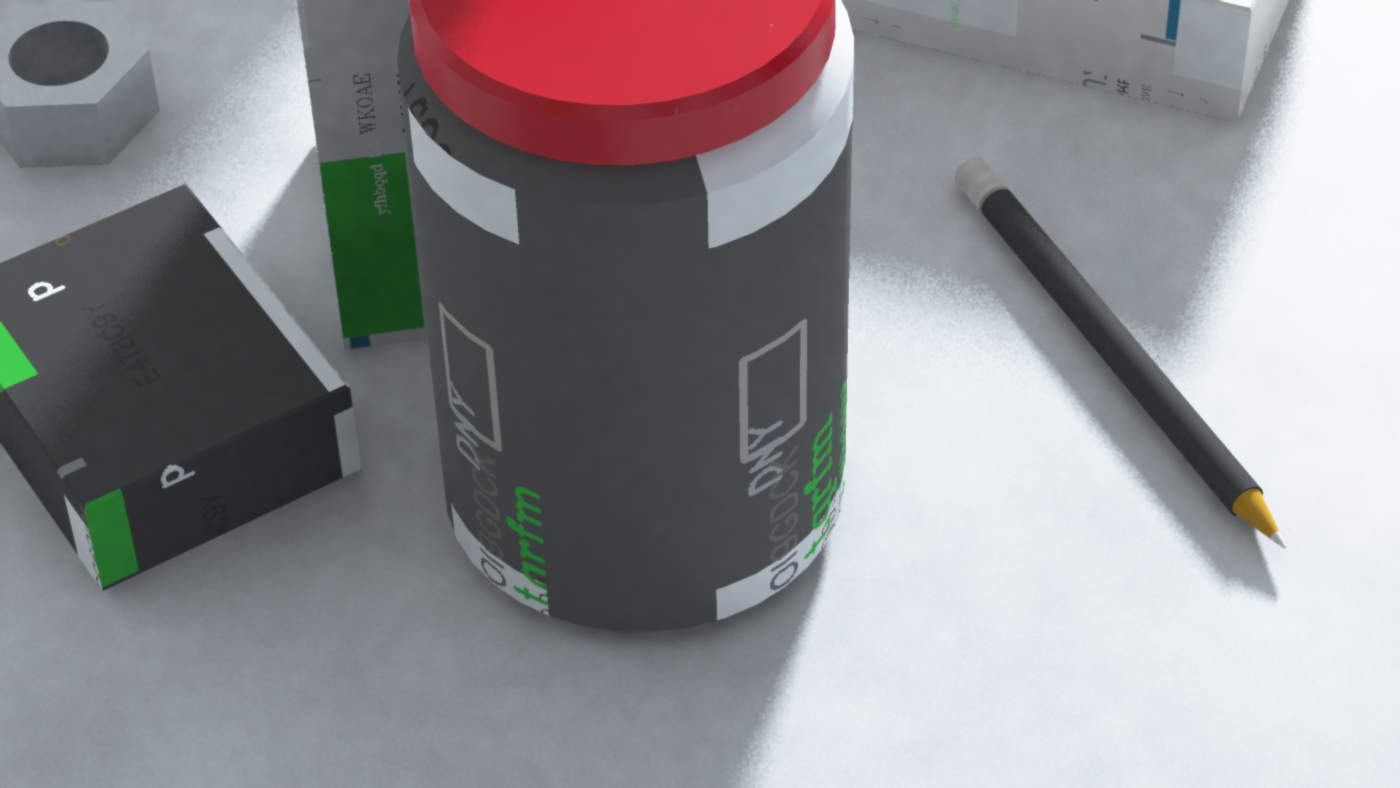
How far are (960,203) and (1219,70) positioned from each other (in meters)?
0.072

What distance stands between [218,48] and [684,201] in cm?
26.7

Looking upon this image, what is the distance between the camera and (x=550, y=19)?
62.6 centimetres

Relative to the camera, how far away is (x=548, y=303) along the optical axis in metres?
0.643

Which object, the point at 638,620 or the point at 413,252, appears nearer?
the point at 638,620

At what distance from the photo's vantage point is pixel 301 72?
2.777 ft

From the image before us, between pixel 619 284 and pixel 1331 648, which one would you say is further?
pixel 1331 648

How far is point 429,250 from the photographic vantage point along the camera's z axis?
2.177 feet

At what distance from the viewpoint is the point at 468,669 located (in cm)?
71.2

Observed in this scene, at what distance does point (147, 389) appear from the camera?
2.401ft

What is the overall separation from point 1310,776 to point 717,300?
163 millimetres

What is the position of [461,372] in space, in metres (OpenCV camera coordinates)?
(-0.048, -0.004, 0.678)

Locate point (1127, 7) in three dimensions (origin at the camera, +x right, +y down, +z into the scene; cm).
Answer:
(10.4, -9.4, 81.4)

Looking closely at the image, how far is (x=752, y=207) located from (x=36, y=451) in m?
0.188

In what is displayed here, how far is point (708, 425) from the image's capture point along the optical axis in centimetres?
66.8

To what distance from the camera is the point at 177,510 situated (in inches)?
28.56

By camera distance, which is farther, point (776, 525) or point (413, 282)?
point (413, 282)
